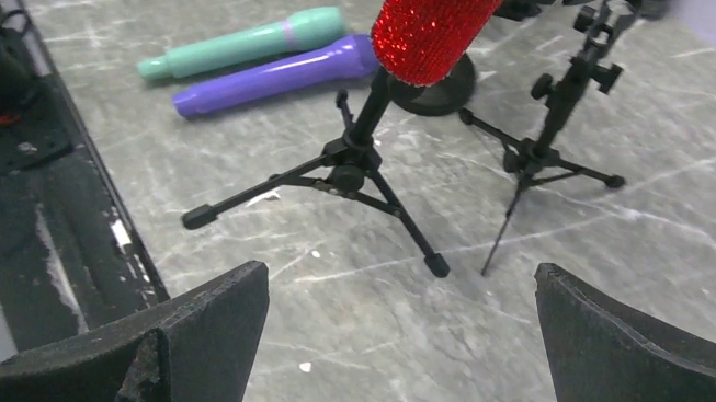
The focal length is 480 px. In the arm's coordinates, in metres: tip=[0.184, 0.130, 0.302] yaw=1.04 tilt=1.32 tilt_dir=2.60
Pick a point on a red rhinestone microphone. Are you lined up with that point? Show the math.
Red rhinestone microphone: pixel (439, 8)
Where the gripper would land if it went straight down: (398, 385)
Error right in the image ≈ 0.013 m
Error up in the image ≈ 0.098 m
Image right, in the arm's axes = (cos(yaw), sin(yaw)) = (cos(1.04), sin(1.04)) = (0.506, 0.862)
Image up, in the arm's axes = (-sin(yaw), cos(yaw)) = (-0.862, 0.506)
Move = error right · image right + error up · image up = 0.013 · (0.506, 0.862) + 0.098 · (-0.862, 0.506) = (-0.078, 0.061) m
Target = tip + move = (0.184, 0.130) + (-0.078, 0.061) = (0.106, 0.191) m
Length of the move = √((-0.078)² + 0.061²) = 0.099 m
Lined up (within 0.02 m)? 0.099 ≥ 0.02, so no
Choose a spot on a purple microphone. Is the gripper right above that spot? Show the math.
Purple microphone: pixel (342, 60)
Where the gripper would land if it went straight down: (398, 385)
Error right in the image ≈ -0.067 m
Error up in the image ≈ 0.333 m
Image right, in the arm's axes = (cos(yaw), sin(yaw)) = (cos(1.04), sin(1.04)) = (0.506, 0.862)
Image up, in the arm's axes = (-sin(yaw), cos(yaw)) = (-0.862, 0.506)
Move = error right · image right + error up · image up = -0.067 · (0.506, 0.862) + 0.333 · (-0.862, 0.506) = (-0.321, 0.111) m
Target = tip + move = (0.184, 0.130) + (-0.321, 0.111) = (-0.137, 0.241) m
Length of the move = √((-0.321)² + 0.111²) = 0.340 m
Lined up (within 0.02 m)? 0.340 ≥ 0.02, so no
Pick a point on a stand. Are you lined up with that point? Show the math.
Stand: pixel (349, 156)
Where the gripper would land if it went straight down: (398, 385)
Error right in the image ≈ -0.037 m
Error up in the image ≈ 0.137 m
Image right, in the arm's axes = (cos(yaw), sin(yaw)) = (cos(1.04), sin(1.04)) = (0.506, 0.862)
Image up, in the arm's axes = (-sin(yaw), cos(yaw)) = (-0.862, 0.506)
Move = error right · image right + error up · image up = -0.037 · (0.506, 0.862) + 0.137 · (-0.862, 0.506) = (-0.137, 0.037) m
Target = tip + move = (0.184, 0.130) + (-0.137, 0.037) = (0.047, 0.167) m
Length of the move = √((-0.137)² + 0.037²) = 0.142 m
Lined up (within 0.02 m)? 0.142 ≥ 0.02, so no
